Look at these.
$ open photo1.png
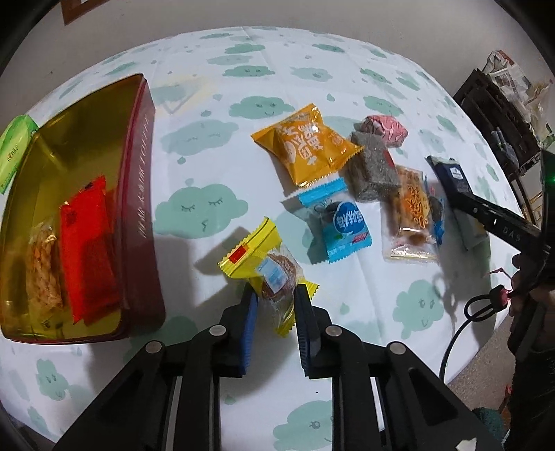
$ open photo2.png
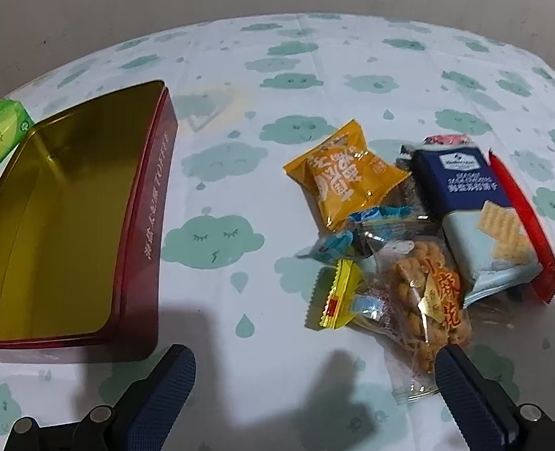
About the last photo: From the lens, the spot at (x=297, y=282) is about 19.0 cm away.
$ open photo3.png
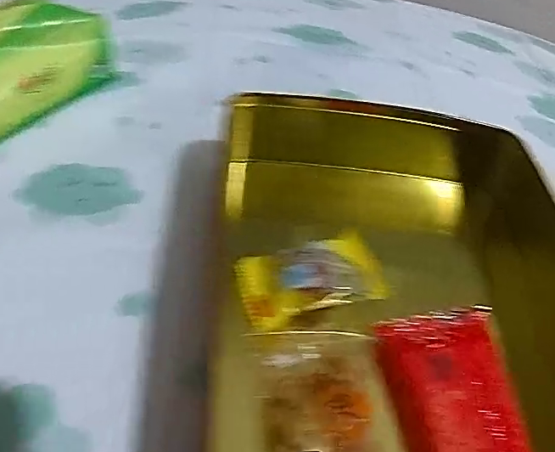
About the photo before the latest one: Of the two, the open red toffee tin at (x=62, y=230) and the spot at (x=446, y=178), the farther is the open red toffee tin at (x=62, y=230).
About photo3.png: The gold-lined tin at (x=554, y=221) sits 24.7 cm from the camera.
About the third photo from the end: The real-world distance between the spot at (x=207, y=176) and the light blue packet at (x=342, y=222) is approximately 10.7 cm.
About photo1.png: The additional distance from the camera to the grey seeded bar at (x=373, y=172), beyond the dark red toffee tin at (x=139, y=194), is 2.9 cm.
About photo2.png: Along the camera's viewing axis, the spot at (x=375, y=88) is 31.6 cm out.
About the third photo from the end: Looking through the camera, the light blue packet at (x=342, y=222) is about 13.2 cm away.
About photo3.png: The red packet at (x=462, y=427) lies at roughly 19.3 cm from the camera.
